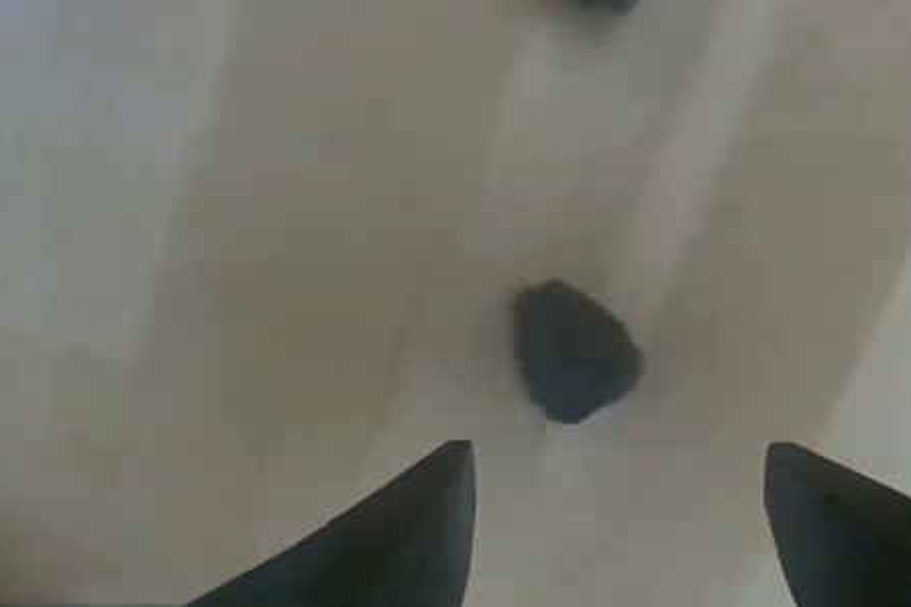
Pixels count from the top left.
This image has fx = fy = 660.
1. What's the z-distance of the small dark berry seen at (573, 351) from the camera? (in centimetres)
It's about 13.5 centimetres away.
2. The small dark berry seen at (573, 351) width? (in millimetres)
Somewhere near 23 millimetres.
